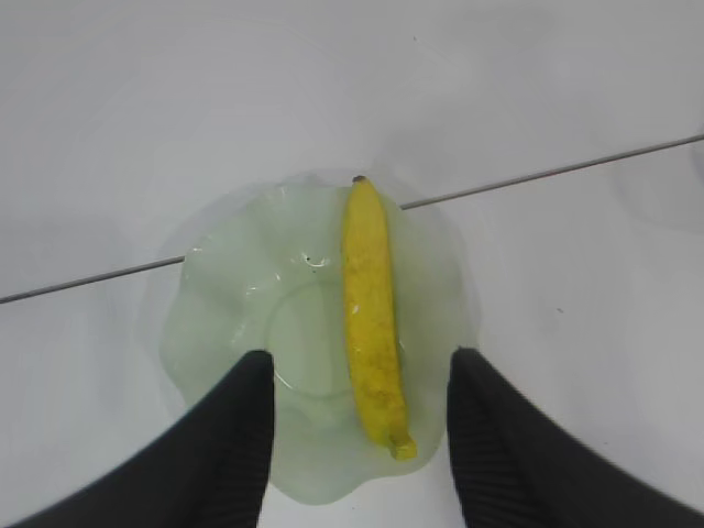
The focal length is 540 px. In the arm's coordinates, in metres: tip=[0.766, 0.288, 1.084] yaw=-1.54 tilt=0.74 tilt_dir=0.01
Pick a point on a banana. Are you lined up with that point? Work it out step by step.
Banana: pixel (373, 319)
Going straight down, the gripper lands at: (346, 436)
Gap right in the image ≈ 0.018 m
Gap up in the image ≈ 0.077 m
Image right, in the arm's axes = (cos(yaw), sin(yaw)) = (cos(-1.54), sin(-1.54)) = (0.031, -1.000)
Image up, in the arm's axes = (-sin(yaw), cos(yaw)) = (1.000, 0.031)
Move = gap right × image right + gap up × image up = 0.018 × (0.031, -1.000) + 0.077 × (1.000, 0.031) = (0.078, -0.016) m
New position = tip + move = (0.766, 0.288) + (0.078, -0.016) = (0.844, 0.272) m
Length of the move = √(0.078² + (-0.016)²) = 0.080 m
Lined up (within 0.02 m)? 0.080 ≥ 0.02, so no
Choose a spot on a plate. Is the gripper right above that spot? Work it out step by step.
Plate: pixel (221, 331)
Going straight down, the gripper lands at: (346, 436)
Gap right in the image ≈ -0.094 m
Gap up in the image ≈ 0.071 m
Image right, in the arm's axes = (cos(yaw), sin(yaw)) = (cos(-1.54), sin(-1.54)) = (0.031, -1.000)
Image up, in the arm's axes = (-sin(yaw), cos(yaw)) = (1.000, 0.031)
Move = gap right × image right + gap up × image up = -0.094 × (0.031, -1.000) + 0.071 × (1.000, 0.031) = (0.068, 0.096) m
New position = tip + move = (0.766, 0.288) + (0.068, 0.096) = (0.834, 0.384) m
Length of the move = √(0.068² + 0.096²) = 0.118 m
Lined up (within 0.02 m)? 0.118 ≥ 0.02, so no
